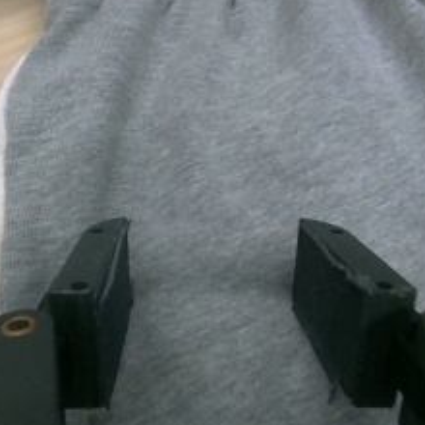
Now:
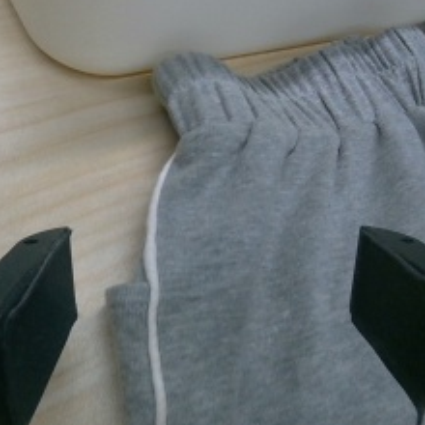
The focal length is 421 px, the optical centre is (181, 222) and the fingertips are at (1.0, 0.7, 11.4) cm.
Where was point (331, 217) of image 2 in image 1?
[226, 63]
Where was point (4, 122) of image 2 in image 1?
out of view
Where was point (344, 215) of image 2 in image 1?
[243, 60]
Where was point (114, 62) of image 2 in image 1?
out of view
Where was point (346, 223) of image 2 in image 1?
[244, 67]
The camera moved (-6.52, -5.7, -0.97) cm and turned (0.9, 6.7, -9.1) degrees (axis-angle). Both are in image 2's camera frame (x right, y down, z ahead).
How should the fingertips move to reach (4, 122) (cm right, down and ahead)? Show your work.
Same point in image 1: out of view, so can't triangulate
Depth by eye ≈ 15.7 cm
Right of the camera = (x - centre x) · depth / focal length = (4 - 181) · 15.7 / 421 = -6.6 cm
Down from the camera = (y - centre y) · depth / focal length = (122 - 222) · 15.7 / 421 = -3.7 cm
Offset = (right, down, depth) - fingertips = (-6.6, -3.7, 15.7) - (1.0, 0.7, 11.4) = (-7.6, -4.4, 4.3) cm
Would the fingertips close on that exact spot? no
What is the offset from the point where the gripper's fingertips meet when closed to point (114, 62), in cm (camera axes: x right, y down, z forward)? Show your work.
Same point in image 1: out of view, so can't triangulate
Depth by eye ≈ 16.8 cm
Right of the camera = (x - centre x) · depth / focal length = (114 - 181) · 16.8 / 421 = -2.7 cm
Down from the camera = (y - centre y) · depth / focal length = (62 - 222) · 16.8 / 421 = -6.4 cm
Offset = (right, down, depth) - fingertips = (-2.7, -6.4, 16.8) - (1.0, 0.7, 11.4) = (-3.7, -7.1, 5.4) cm
Would the fingertips close on that exact spot? no
